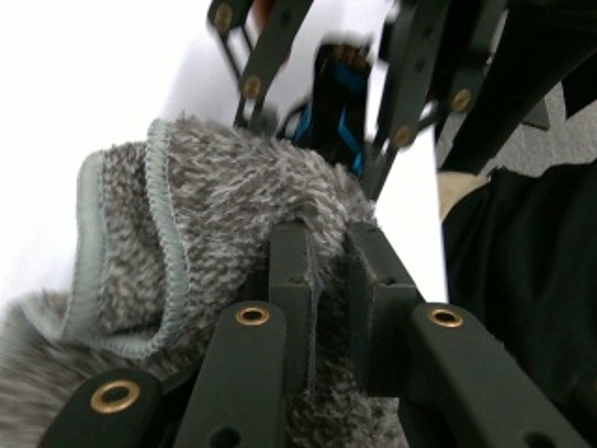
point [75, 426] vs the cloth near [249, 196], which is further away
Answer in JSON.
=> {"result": "cloth near [249, 196]"}
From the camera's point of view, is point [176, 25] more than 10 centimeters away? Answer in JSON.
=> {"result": true}
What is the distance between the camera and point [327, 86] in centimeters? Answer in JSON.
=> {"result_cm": 12.8}
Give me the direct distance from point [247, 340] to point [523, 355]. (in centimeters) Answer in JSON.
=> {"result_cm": 27.0}
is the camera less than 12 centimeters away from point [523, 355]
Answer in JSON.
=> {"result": false}
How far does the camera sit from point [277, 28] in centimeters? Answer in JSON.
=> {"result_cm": 12.5}
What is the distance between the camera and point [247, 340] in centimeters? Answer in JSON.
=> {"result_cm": 6.1}
